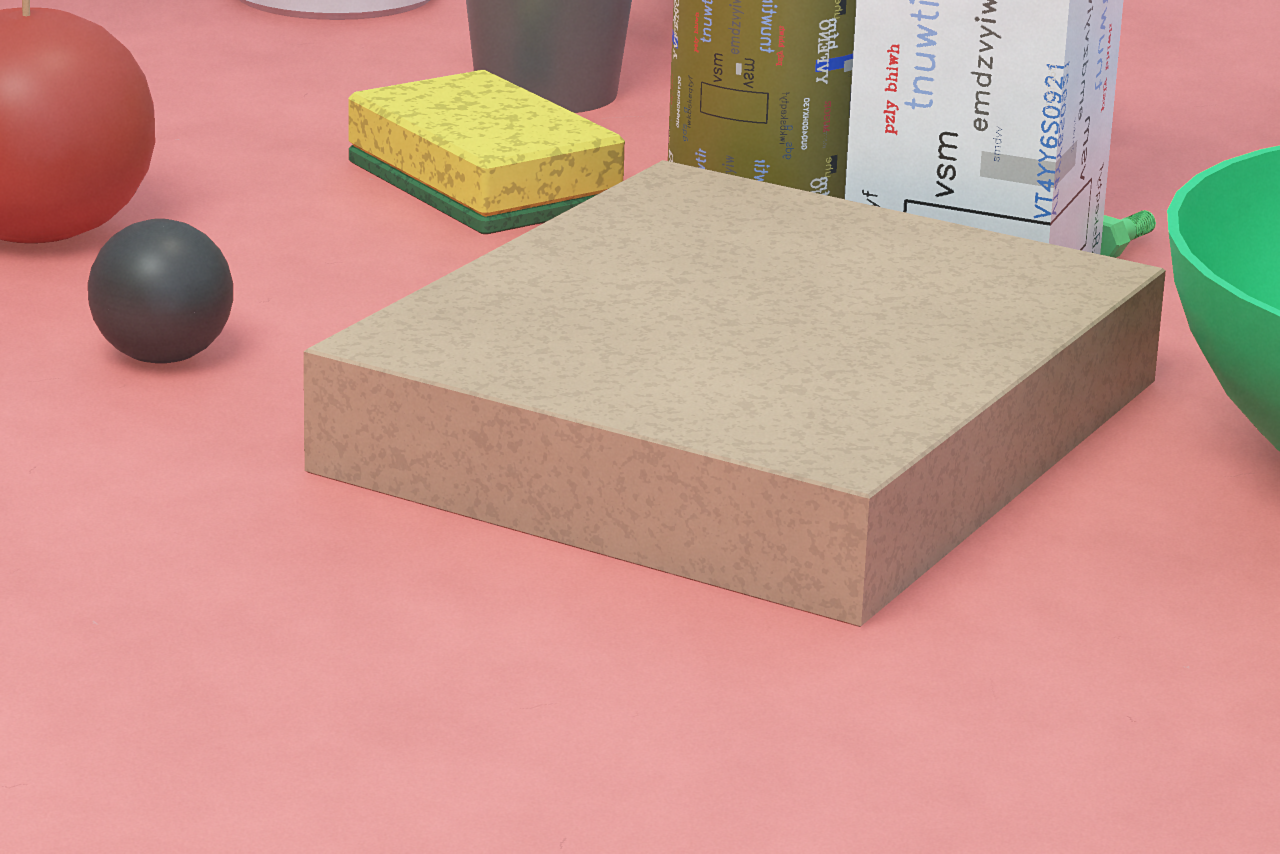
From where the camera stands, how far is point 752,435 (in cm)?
86.7

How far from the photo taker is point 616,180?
113.1 centimetres

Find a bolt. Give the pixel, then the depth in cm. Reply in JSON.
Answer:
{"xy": [1124, 231], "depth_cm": 110.3}

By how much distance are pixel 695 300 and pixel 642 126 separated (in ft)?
0.897

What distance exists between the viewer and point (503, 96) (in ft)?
3.814

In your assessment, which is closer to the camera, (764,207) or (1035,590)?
(1035,590)

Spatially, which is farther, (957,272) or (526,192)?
(526,192)

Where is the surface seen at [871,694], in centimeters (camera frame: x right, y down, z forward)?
(5.6, 6.5, 81.7)

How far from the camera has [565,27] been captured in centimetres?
121.1

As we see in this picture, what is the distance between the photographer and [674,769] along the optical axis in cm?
77.9

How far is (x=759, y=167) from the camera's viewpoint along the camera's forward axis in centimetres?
107.9

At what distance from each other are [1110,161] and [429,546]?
0.405 m

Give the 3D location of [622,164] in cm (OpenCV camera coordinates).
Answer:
(-0.6, -8.8, 113.0)

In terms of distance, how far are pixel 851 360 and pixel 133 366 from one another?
222mm

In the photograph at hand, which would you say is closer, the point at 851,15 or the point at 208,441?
the point at 208,441

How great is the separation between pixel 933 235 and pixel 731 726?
0.257 m

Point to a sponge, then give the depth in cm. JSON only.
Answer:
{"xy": [482, 149], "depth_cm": 110.9}

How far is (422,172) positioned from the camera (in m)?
1.130

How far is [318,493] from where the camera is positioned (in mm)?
915
